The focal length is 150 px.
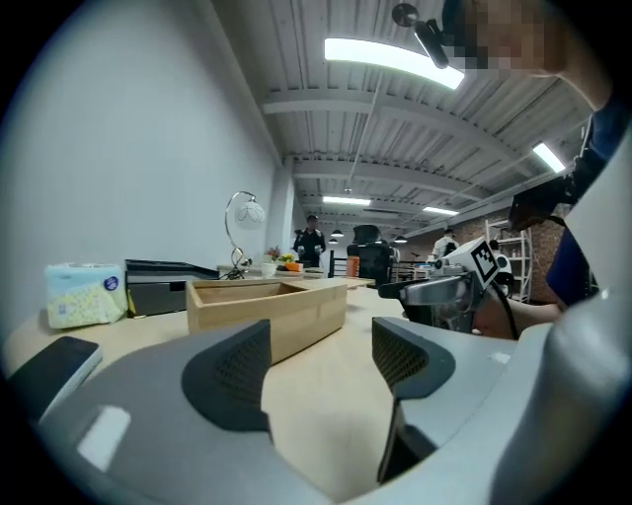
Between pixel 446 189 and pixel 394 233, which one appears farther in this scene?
pixel 394 233

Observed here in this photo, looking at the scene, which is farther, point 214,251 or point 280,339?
point 214,251

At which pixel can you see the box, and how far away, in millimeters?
[268, 311], 138 millimeters

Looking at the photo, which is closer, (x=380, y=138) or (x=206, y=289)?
(x=206, y=289)

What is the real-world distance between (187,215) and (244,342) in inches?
50.88

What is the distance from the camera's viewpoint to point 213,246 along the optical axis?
1.235 m

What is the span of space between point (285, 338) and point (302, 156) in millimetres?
3666

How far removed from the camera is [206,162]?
97.7 cm

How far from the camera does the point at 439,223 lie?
4.514 m

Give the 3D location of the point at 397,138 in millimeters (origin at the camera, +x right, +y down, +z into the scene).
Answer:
(1516, -2158, 2247)

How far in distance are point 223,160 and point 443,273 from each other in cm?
177.7

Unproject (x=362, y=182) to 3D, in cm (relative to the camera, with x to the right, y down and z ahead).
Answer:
(122.3, -186.6, 376.5)

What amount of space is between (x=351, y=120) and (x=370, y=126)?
374 millimetres

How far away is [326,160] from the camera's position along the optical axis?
123.67 inches

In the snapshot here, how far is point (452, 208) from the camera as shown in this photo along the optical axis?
3.887 m

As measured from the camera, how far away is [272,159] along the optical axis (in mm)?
2467

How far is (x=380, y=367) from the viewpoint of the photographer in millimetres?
73

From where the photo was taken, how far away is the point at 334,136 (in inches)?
96.19
